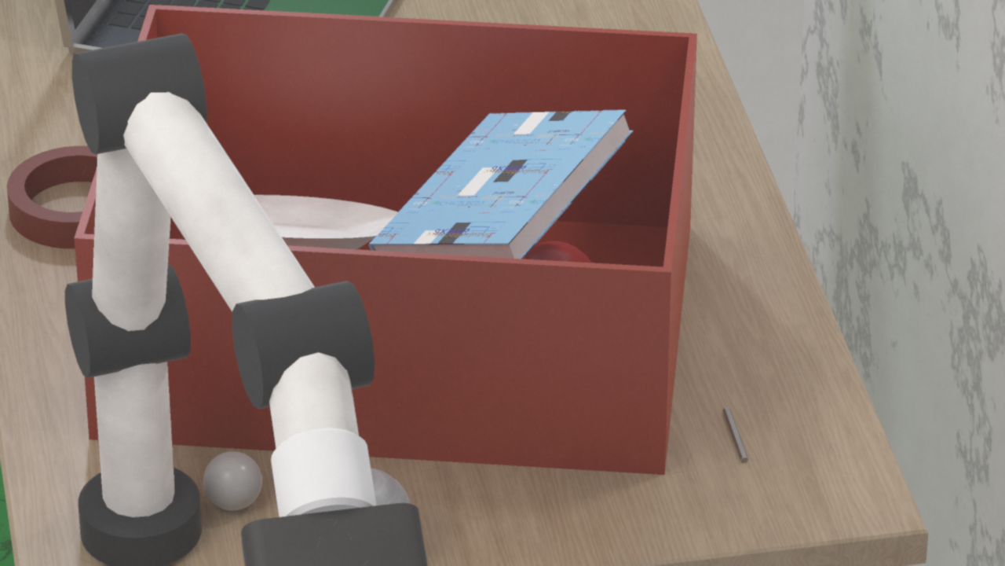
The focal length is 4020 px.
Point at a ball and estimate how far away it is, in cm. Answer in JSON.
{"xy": [232, 480], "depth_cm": 270.1}
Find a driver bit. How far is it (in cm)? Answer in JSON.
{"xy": [735, 435], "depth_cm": 278.8}
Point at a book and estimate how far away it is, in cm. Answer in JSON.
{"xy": [506, 184], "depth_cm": 278.3}
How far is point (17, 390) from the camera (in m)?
2.837
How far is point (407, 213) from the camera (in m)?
2.794
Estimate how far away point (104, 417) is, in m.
2.628
